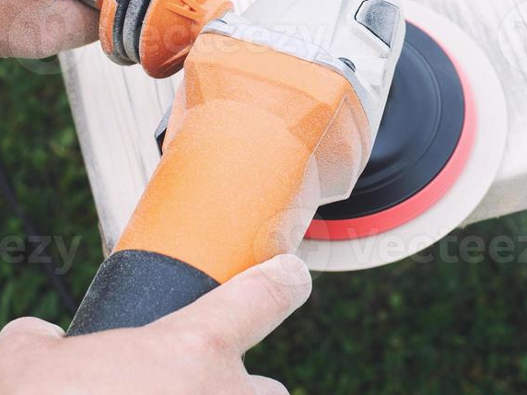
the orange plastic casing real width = 3 inches.
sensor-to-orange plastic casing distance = 25 inches.
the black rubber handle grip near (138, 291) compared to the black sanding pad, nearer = The black rubber handle grip.
